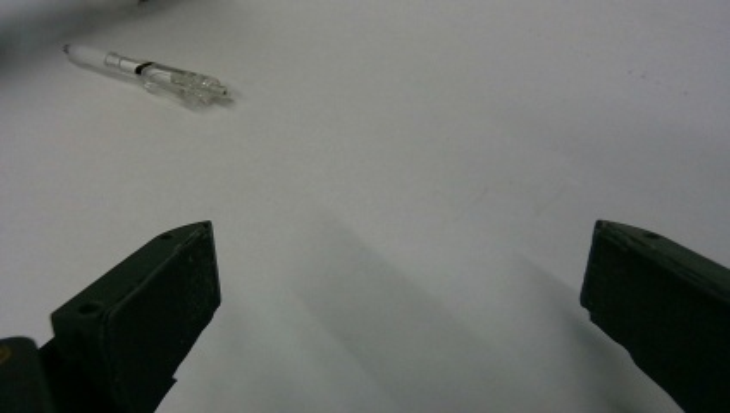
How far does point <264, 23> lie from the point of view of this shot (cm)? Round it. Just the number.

22

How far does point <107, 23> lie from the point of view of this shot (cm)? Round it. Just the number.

26

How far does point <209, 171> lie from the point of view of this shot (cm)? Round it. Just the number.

16

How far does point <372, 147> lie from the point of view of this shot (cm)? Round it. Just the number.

15

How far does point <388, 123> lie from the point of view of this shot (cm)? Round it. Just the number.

16

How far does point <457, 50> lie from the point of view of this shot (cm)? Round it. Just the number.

17

